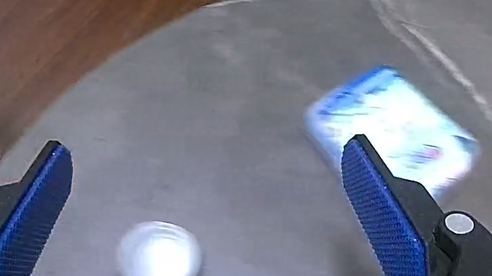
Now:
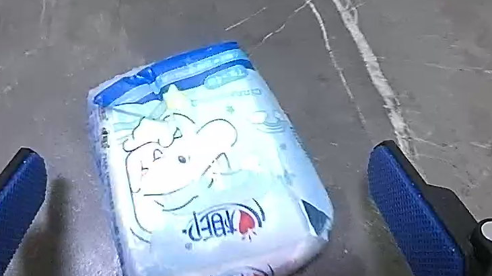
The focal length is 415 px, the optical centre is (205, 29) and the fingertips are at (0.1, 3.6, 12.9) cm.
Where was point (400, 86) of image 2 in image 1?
[491, 98]
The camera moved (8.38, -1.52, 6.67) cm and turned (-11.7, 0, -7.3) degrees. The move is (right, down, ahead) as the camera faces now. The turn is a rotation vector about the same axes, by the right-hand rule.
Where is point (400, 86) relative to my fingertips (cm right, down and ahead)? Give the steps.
Match in image 1: (491, 98)
Lens distortion: too large to triangulate
Depth ~ 14.7 cm
Right of the camera ~ 7.5 cm
Down from the camera ~ 2.2 cm
Offset = (right, down, depth) - fingertips = (7.5, 2.2, 14.7) - (0.1, 3.6, 12.9) = (7.4, -1.4, 1.8) cm
Between the fingers? no
